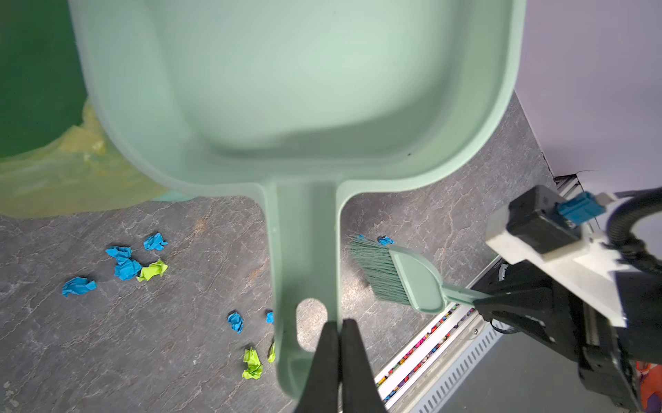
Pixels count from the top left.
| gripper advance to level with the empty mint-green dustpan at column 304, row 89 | 38 mm. |
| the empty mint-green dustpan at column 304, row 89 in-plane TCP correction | Left 10 mm, up 84 mm. |
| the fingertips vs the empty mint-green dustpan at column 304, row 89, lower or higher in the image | Lower. |
